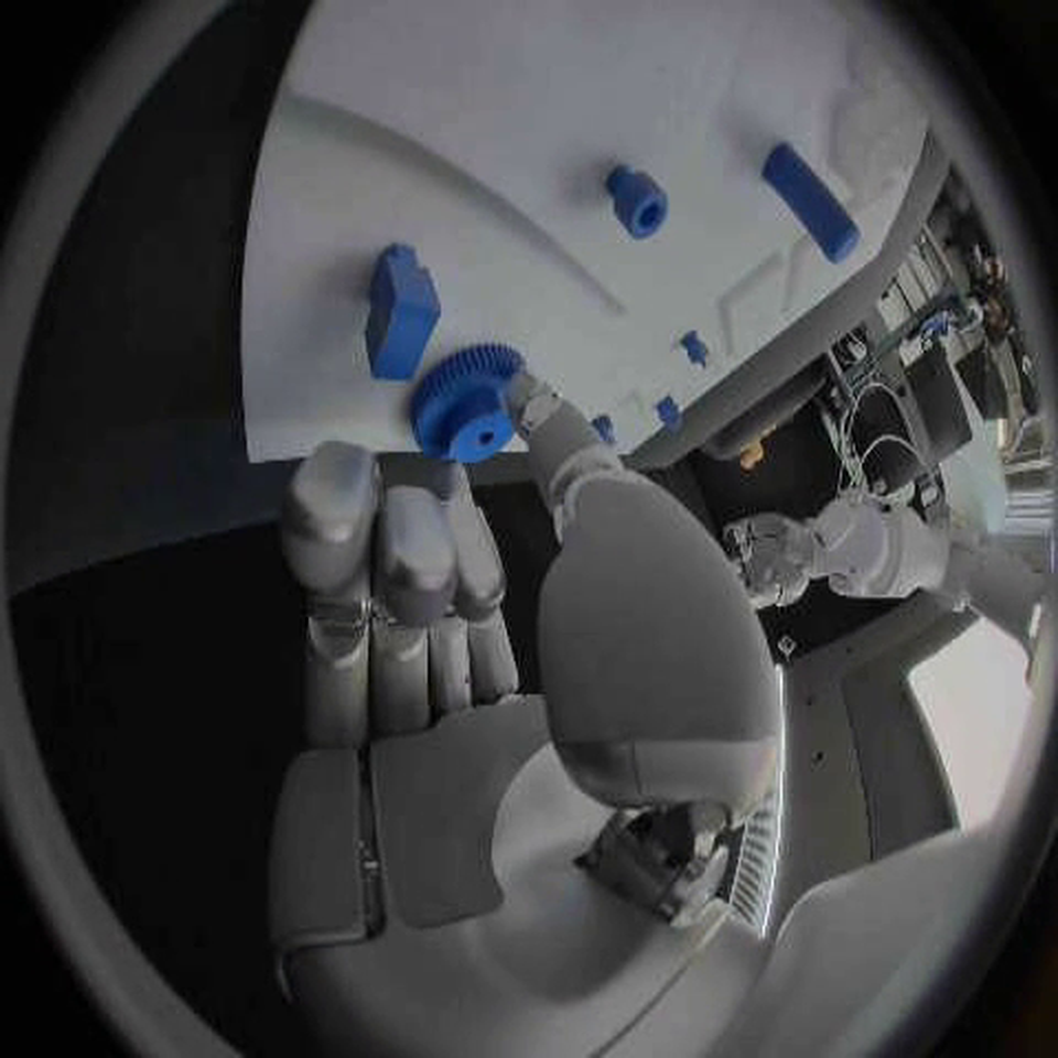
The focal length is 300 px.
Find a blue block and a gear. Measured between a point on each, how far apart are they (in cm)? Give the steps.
Blue block: pixel (402, 309), depth: about 5.7 cm
Gear: pixel (466, 404), depth: about 11.8 cm
Difference in the image plane: about 0.4 cm
Depth difference = 11.8 - 5.7 = 6.1 cm
Straight-line distance = sqrt(difference in the image plane^2 + depth difference^2) = sqrt(0.4^2 + 6.1^2) = 6.1 cm
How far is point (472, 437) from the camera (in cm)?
12.8
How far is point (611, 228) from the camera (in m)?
0.073
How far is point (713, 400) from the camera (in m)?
0.360
